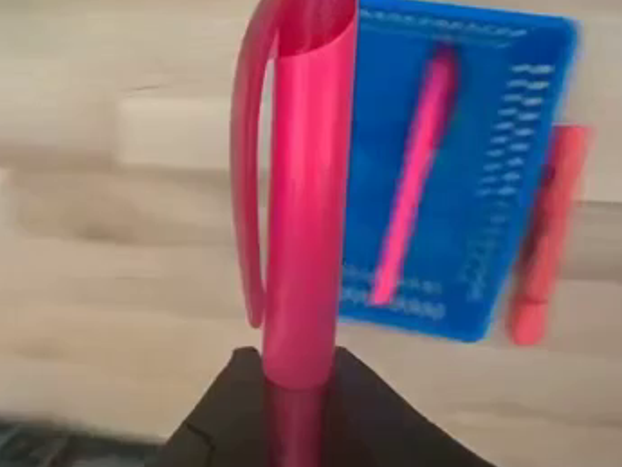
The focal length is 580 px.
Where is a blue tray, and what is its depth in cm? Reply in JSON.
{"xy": [512, 45], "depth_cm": 26.8}
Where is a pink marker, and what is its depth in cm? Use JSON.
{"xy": [300, 27], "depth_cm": 7.5}
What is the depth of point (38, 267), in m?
0.402
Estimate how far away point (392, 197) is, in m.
0.327
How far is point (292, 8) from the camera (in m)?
0.075
